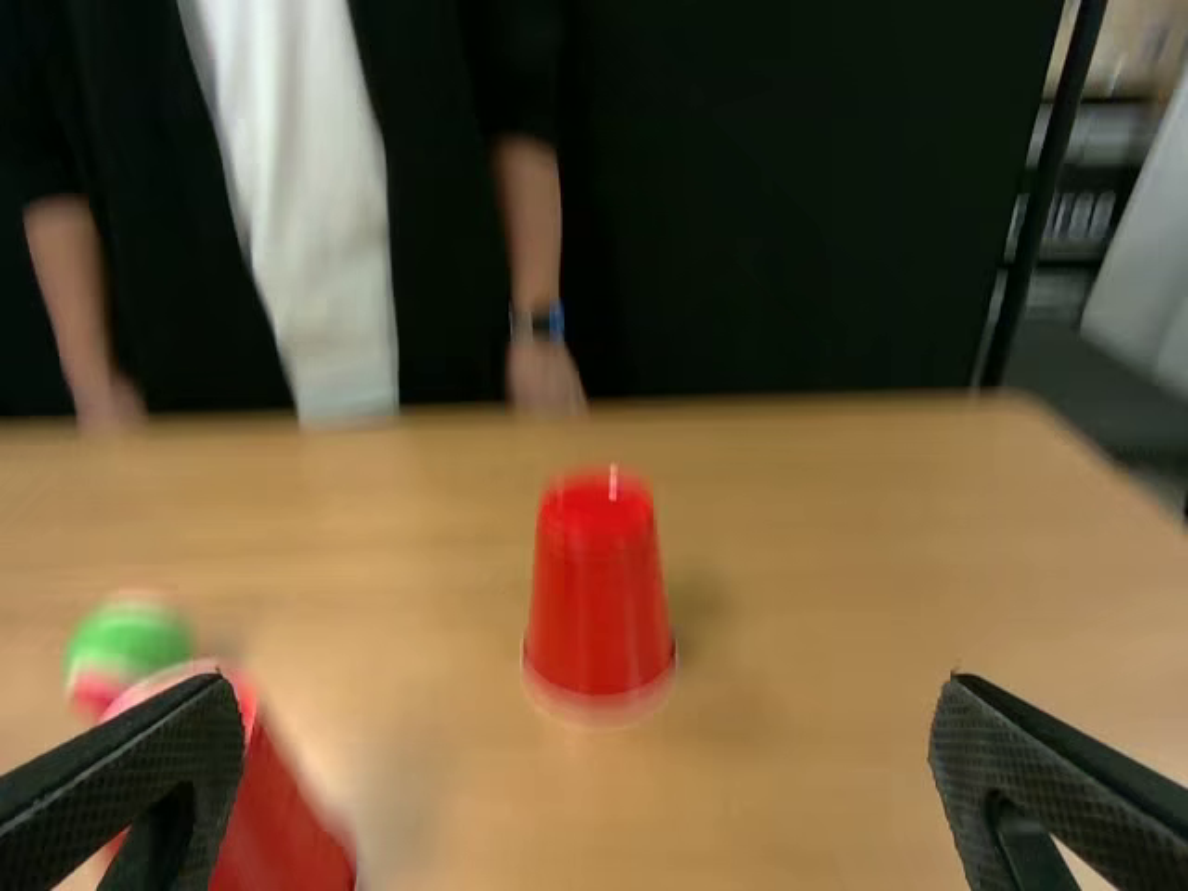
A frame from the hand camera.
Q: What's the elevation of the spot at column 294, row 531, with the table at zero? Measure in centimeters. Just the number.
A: 0.0
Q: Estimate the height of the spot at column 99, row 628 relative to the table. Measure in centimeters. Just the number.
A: 5.7
